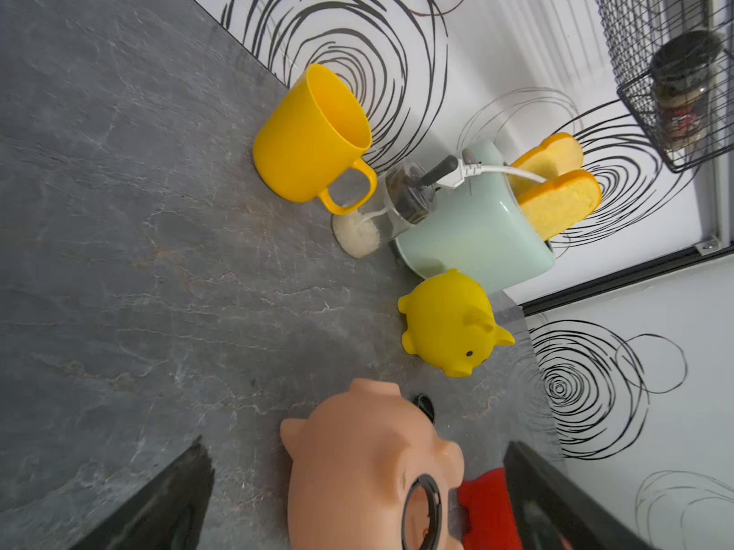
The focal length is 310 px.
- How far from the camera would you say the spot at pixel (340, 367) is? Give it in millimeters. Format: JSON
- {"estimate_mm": 300}
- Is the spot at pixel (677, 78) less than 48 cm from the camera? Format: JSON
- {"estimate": true}
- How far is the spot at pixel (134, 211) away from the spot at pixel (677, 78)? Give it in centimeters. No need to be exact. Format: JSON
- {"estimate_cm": 45}
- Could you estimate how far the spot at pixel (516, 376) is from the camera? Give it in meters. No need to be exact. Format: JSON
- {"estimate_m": 0.65}
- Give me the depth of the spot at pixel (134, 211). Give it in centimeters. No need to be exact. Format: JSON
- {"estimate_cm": 21}
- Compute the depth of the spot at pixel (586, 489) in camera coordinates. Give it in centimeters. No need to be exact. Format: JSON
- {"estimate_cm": 68}
